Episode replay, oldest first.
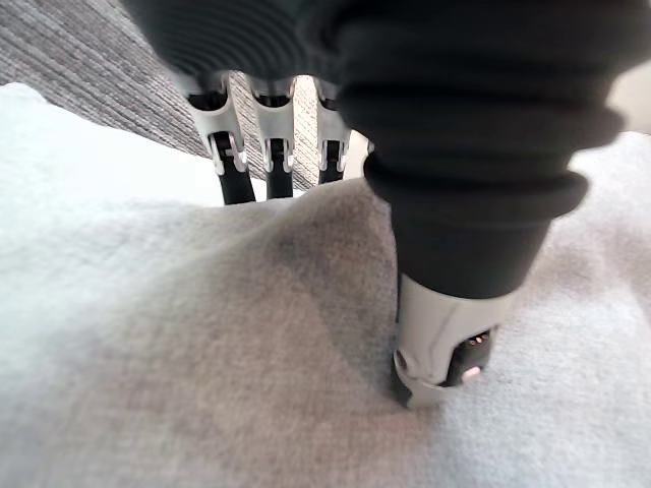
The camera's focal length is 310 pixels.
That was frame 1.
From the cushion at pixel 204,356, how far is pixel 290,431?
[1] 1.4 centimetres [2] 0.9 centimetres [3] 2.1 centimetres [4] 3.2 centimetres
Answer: 4
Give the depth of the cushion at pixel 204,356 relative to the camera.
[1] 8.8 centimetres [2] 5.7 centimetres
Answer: 1
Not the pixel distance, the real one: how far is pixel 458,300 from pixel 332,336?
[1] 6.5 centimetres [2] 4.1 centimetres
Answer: 2
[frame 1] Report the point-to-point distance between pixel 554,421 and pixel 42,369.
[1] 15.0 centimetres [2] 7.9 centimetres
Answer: 1
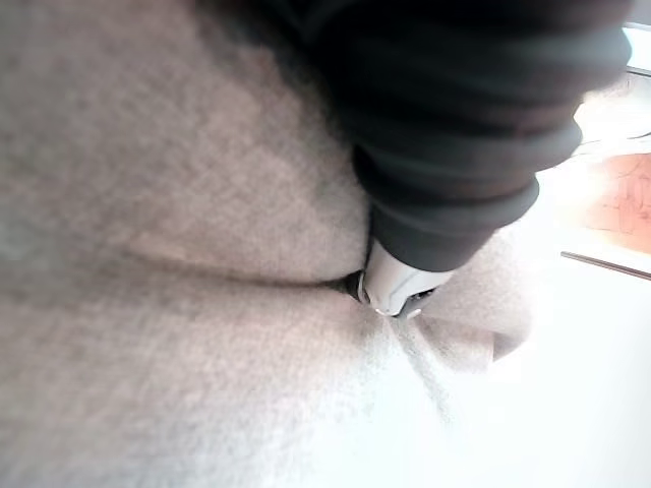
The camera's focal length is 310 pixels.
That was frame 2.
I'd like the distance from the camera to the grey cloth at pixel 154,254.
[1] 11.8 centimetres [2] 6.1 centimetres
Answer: 2
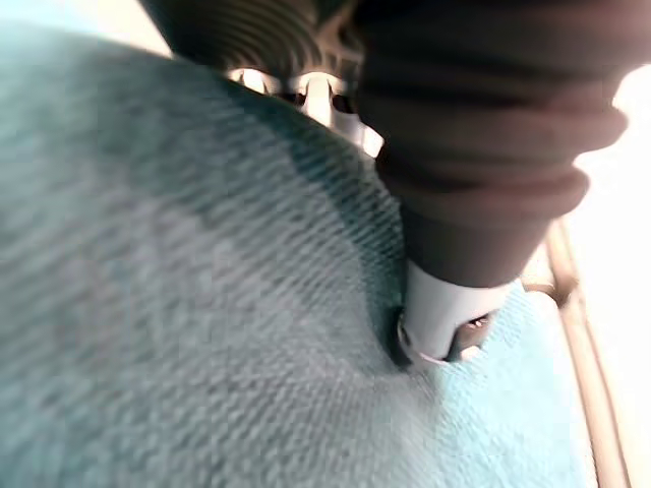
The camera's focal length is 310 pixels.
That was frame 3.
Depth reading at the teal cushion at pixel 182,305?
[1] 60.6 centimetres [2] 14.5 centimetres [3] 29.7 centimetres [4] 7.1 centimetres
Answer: 4
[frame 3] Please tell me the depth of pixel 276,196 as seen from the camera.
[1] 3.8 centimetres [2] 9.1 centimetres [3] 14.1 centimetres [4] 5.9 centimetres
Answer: 2
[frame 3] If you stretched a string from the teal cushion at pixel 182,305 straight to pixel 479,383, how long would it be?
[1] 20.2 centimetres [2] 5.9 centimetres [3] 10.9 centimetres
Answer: 3
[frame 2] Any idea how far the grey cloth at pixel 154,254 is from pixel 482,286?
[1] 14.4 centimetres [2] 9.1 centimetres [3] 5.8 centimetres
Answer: 2
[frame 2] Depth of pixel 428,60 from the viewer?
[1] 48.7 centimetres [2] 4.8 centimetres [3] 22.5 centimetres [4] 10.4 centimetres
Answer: 2
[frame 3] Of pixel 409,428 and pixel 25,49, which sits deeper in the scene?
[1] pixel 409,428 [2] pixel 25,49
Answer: 1
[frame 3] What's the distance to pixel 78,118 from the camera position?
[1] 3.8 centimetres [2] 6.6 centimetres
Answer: 2
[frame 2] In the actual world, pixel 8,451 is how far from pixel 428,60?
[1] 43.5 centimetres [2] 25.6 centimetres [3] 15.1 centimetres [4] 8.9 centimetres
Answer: 4
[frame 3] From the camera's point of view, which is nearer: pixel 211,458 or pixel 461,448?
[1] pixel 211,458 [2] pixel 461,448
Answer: 1
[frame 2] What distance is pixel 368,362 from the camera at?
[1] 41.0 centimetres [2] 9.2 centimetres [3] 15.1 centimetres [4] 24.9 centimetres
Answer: 2
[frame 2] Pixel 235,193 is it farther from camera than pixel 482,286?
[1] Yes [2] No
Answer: 2
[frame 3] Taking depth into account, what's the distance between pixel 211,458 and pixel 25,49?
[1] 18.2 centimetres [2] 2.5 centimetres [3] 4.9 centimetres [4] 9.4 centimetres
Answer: 4
